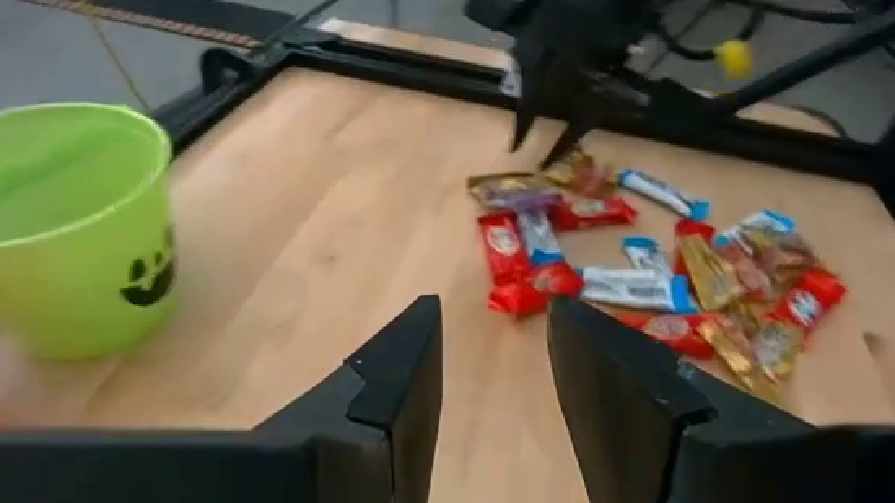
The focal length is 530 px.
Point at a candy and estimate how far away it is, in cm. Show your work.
Pixel: (651, 188)
Opposite edges: (621, 174), (706, 214)
Span in pixels = √((706 - 621)² + (214 - 174)²) = 94 px
Physical span ≈ 9.1 cm
Distance = focal length × physical span / span in pixels = 530 × 9.1 / 94 = 51.3 cm
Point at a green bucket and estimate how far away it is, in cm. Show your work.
Pixel: (43, 183)
Opposite edges: (42, 105), (49, 358)
Span in pixels = √((49 - 42)² + (358 - 105)²) = 253 px
Physical span ≈ 16.7 cm
Distance = focal length × physical span / span in pixels = 530 × 16.7 / 253 = 35.0 cm
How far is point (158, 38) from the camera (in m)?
2.698
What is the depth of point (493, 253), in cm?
44.3
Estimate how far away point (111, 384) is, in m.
0.329
